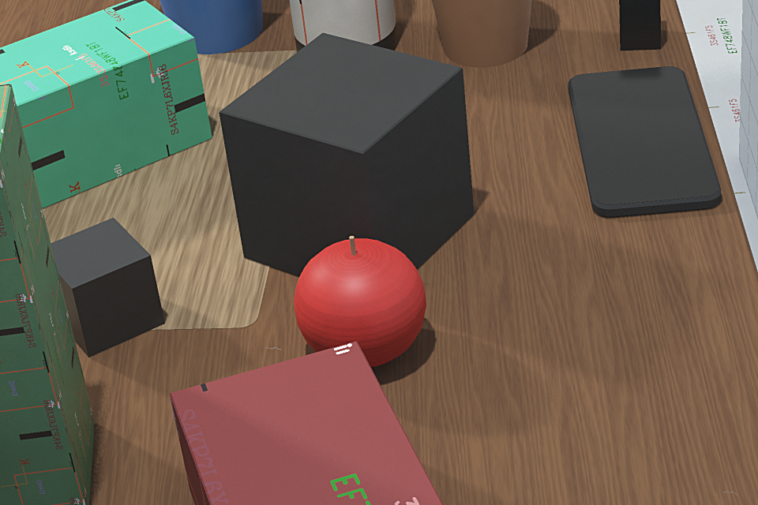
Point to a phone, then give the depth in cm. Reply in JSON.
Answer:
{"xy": [642, 143], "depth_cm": 105.0}

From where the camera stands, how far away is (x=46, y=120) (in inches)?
41.02

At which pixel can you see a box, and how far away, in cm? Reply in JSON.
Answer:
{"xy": [349, 154], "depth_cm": 91.1}

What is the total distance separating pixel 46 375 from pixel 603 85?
1.473 ft

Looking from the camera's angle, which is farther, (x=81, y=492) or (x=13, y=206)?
(x=81, y=492)

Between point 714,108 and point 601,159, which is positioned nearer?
point 601,159

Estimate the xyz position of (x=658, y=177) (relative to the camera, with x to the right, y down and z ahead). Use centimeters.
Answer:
(15.8, -4.2, 101.9)

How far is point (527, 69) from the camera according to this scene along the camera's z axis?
1.148m

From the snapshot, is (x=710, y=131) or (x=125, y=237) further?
(x=710, y=131)

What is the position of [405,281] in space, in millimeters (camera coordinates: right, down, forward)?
(13, 14, 891)

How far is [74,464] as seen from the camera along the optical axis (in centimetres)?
82.9

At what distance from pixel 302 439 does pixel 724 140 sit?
160.4 centimetres

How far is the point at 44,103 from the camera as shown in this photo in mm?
1036

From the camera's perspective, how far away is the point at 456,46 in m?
1.152

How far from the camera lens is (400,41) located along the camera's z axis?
1.194 m

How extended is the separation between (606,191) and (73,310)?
0.304 meters

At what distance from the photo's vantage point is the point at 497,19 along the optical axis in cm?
113.1

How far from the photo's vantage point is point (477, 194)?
1.038 metres

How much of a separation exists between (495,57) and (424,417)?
0.342 meters
